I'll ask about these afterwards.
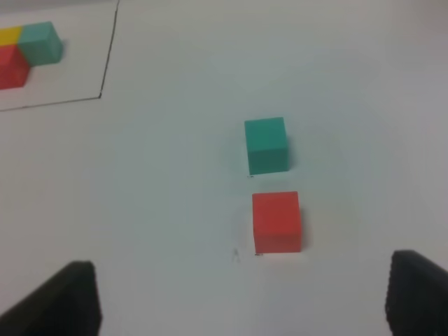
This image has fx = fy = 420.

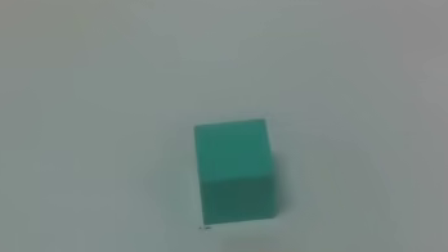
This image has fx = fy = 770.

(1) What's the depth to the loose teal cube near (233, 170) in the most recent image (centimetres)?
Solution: 39.4
